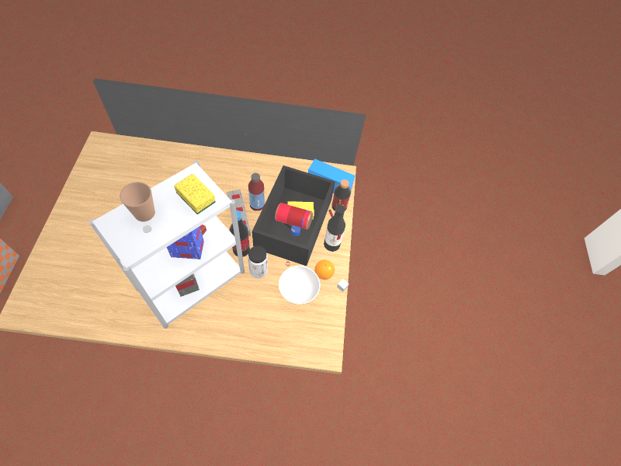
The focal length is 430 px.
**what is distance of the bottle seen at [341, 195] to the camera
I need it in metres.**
about 1.55 m

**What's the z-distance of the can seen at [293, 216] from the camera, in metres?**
about 1.50 m

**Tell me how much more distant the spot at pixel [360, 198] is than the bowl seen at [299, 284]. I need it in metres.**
about 1.01 m

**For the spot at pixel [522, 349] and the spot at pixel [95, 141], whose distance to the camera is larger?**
the spot at pixel [522, 349]

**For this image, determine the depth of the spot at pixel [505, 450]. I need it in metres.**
about 1.87 m

